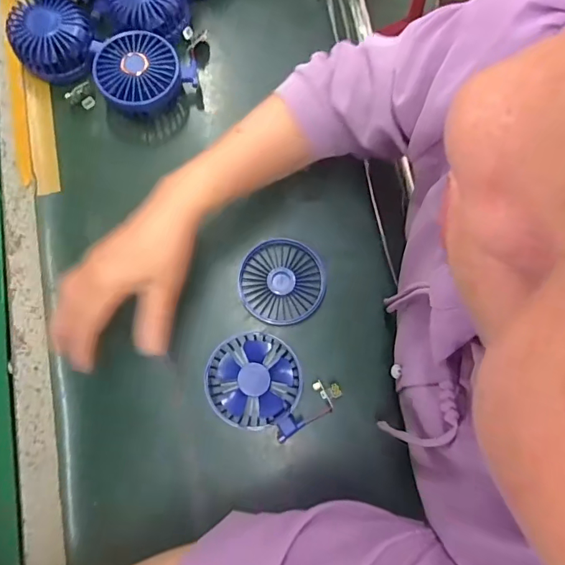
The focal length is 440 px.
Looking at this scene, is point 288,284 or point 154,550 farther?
point 288,284

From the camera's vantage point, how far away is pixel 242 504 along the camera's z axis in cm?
40.6

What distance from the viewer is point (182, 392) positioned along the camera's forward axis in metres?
0.456

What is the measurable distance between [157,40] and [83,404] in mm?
379

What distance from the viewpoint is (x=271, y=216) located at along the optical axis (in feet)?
1.606

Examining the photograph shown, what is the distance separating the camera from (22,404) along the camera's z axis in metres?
0.429

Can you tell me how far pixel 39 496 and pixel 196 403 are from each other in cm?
16.1

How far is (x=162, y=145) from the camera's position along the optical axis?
0.493m

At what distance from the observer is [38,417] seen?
42.4 cm

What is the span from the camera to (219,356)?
1.435ft

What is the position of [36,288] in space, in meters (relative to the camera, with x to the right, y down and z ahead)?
(-0.250, 0.006, 0.451)

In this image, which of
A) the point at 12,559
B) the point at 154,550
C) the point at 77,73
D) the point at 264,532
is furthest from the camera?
the point at 77,73

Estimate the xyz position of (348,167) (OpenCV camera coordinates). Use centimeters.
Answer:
(7.1, -12.4, 48.1)

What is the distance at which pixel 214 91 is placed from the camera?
51.6 centimetres

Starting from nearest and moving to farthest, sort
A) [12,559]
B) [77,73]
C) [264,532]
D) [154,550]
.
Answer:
[264,532], [154,550], [12,559], [77,73]

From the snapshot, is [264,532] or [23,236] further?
[23,236]

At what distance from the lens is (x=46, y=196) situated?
46.6 centimetres

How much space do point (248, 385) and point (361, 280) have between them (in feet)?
0.509

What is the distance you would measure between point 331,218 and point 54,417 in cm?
34.0

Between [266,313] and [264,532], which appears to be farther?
[266,313]

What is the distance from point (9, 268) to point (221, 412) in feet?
0.861

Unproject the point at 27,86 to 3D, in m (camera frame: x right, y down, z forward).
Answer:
(-0.282, -0.216, 0.490)

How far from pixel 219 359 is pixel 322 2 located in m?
0.437
